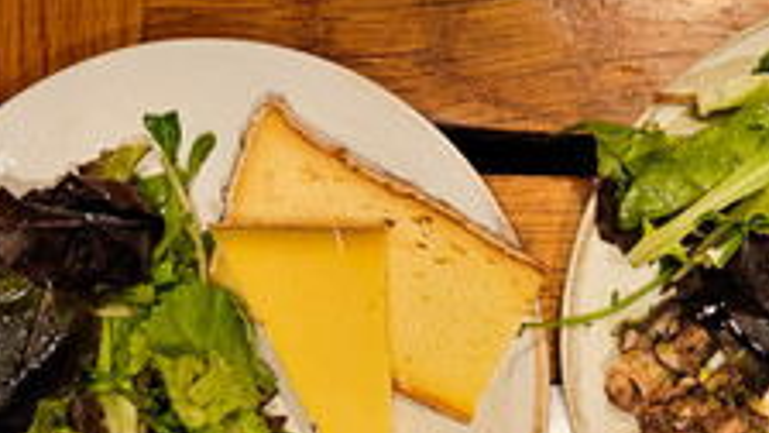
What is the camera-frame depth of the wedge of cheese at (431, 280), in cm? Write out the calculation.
Edges: (231, 173), (509, 348)
Physical span parallel to the image plane ≈ 10.4 cm
Span in pixels = √((509 - 231)² + (348 - 173)²) = 328 px
Focal length ≈ 1340 px
Distance from the camera = focal length × physical span / span in pixels = 1340 × 10.4 / 328 = 42.5 cm
